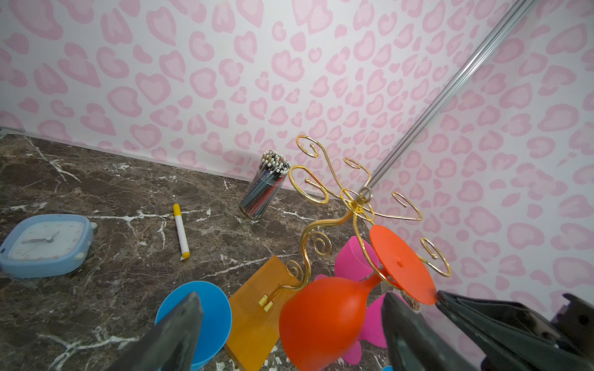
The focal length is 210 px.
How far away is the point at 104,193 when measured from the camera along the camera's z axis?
1.528 ft

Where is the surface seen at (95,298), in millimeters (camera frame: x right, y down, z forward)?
(-315, 172, 337)

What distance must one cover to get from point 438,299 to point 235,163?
65.4 centimetres

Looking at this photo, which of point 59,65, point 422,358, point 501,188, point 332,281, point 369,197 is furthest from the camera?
point 501,188

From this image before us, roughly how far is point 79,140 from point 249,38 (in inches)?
19.71

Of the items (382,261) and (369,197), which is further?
(369,197)

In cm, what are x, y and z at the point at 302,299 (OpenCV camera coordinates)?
(1.6, 12.8, 24.9)

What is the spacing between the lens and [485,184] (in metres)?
0.673

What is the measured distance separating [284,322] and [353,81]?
0.663 meters

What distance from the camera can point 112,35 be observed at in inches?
17.21

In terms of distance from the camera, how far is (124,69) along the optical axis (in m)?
0.478

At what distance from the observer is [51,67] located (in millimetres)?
438

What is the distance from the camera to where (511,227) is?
2.005 ft

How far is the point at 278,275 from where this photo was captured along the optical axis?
0.507 metres

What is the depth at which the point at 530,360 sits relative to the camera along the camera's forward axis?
0.462 feet

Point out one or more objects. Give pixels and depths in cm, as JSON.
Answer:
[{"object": "orange bowl", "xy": [321, 321], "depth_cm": 22.2}]

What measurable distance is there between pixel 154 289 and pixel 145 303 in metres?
0.023

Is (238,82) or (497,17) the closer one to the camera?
(238,82)
